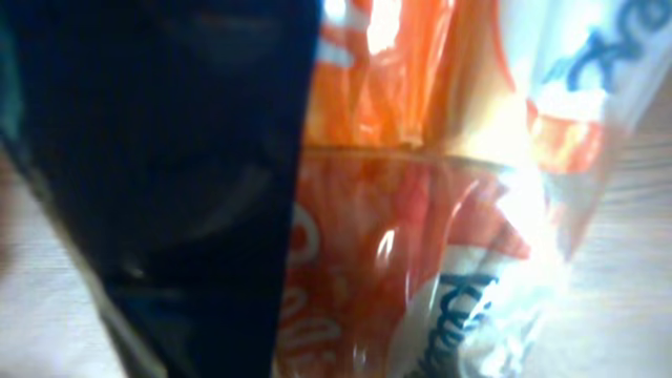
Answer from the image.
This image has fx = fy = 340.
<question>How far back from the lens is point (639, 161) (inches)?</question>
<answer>5.2</answer>
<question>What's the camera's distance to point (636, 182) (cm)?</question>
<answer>13.8</answer>
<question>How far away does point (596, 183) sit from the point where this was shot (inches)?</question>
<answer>5.4</answer>
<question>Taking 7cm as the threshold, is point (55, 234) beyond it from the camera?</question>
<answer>yes</answer>
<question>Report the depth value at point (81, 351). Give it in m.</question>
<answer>0.143</answer>
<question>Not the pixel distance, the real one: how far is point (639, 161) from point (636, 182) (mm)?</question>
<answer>10</answer>
